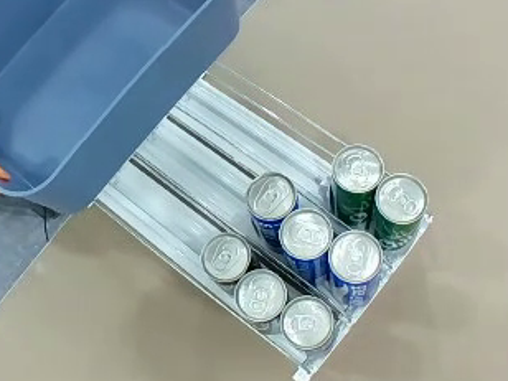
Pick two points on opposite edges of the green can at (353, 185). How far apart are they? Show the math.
Real span ≈ 4.4 cm
Edges: (332, 180), (375, 191)
Apparent span = sqrt((375 - 332)^2 + (191 - 180)^2) = 44 px
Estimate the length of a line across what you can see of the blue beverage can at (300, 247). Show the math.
Real span ≈ 4.6 cm
Edges: (281, 247), (329, 247)
Apparent span = 329 - 281 = 48 px
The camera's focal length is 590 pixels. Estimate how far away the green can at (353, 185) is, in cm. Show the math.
Distance from the camera = focal length * real span / apparent span = 590 * 4.4 / 44 = 59.0 cm
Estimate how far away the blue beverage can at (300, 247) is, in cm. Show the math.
Distance from the camera = focal length * real span / apparent span = 590 * 4.6 / 48 = 56.5 cm
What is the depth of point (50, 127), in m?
0.58
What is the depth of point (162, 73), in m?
0.50
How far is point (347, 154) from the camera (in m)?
0.57
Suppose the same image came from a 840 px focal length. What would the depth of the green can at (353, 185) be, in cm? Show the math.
Distance from the camera = focal length * real span / apparent span = 840 * 4.4 / 44 = 84.0 cm
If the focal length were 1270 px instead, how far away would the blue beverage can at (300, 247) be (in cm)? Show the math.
Distance from the camera = focal length * real span / apparent span = 1270 * 4.6 / 48 = 121.7 cm
